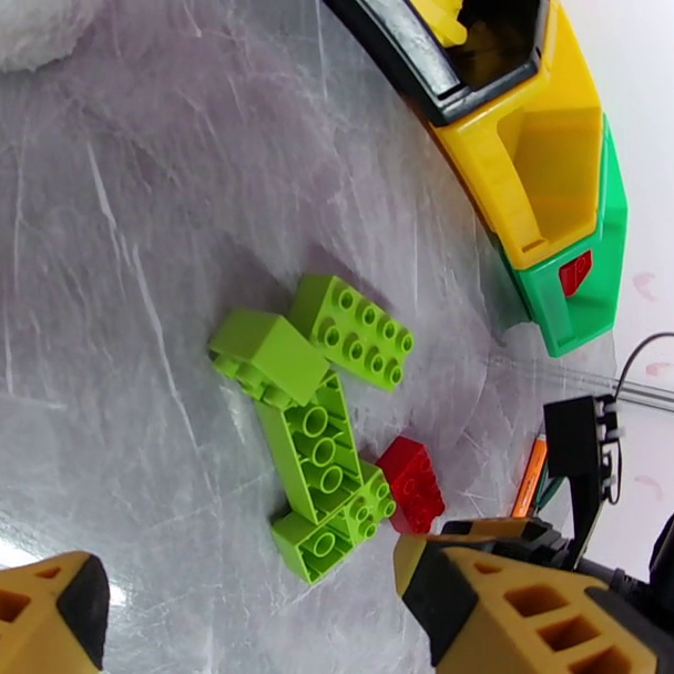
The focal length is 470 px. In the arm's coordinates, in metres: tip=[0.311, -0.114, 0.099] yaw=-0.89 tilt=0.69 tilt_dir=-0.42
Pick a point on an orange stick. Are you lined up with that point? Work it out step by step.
Orange stick: at (521, 499)
Going straight down, the gripper lands at: (124, 440)
Offset right in the picture ≈ 0.386 m
Offset up in the picture ≈ -0.166 m
Picture right, in the arm's axes = (cos(yaw), sin(yaw)) = (cos(-0.89), sin(-0.89)) = (0.629, -0.777)
Picture up, in the arm's axes = (-sin(yaw), cos(yaw)) = (0.777, 0.629)
Move = offset right × picture right + offset up × picture up = 0.386 × (0.629, -0.777) + (-0.166) × (0.777, 0.629) = (0.114, -0.404) m
New position = tip + move = (0.311, -0.114) + (0.114, -0.404) = (0.425, -0.518) m
Distance to move = √(0.114² + (-0.404)²) = 0.420 m
Lined up (within 0.02 m)? 0.420 ≥ 0.02, so no
